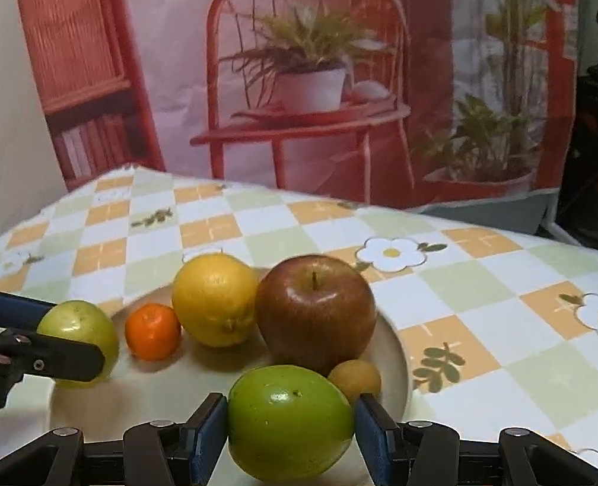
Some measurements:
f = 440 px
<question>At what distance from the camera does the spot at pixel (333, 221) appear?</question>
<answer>About 41.4 cm</answer>
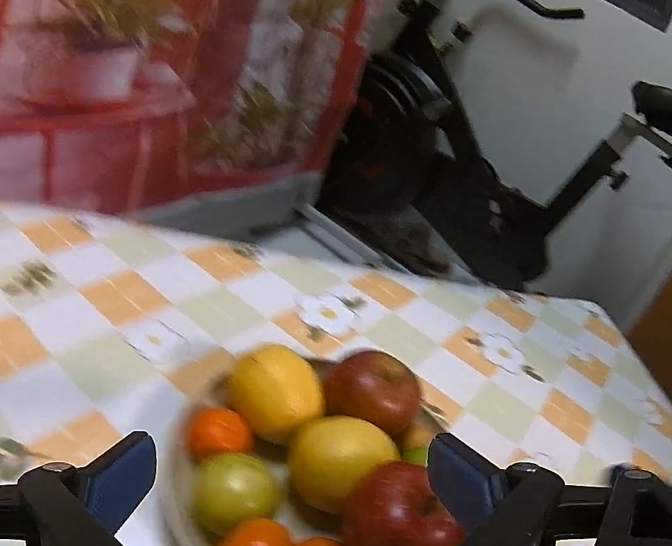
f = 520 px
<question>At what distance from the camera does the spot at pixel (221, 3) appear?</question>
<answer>About 83.9 cm</answer>
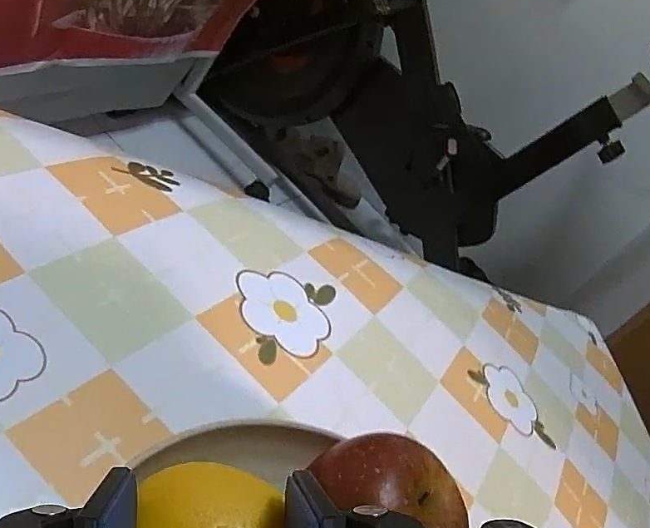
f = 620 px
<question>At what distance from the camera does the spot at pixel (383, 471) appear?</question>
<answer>About 19.9 cm</answer>
